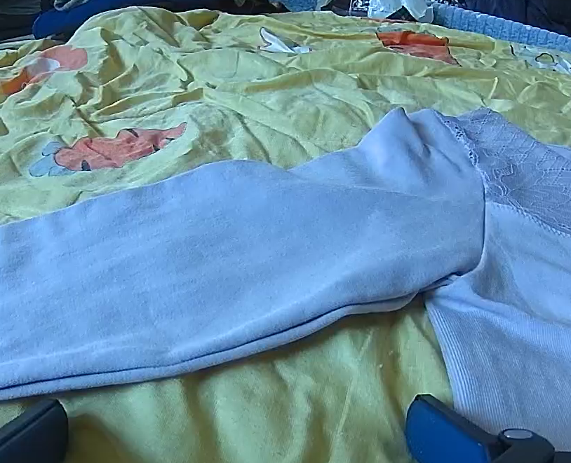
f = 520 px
> What's the distance from my viewpoint to the point at (90, 232)? No need to be exact.
~21 centimeters.
> What is the distance between the camera and the point at (194, 363)? No need to be exact.
~15 centimeters.
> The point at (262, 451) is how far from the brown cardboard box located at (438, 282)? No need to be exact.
This photo doesn't show any brown cardboard box.
> Find a yellow bedspread and give the pixel.
(175, 114)
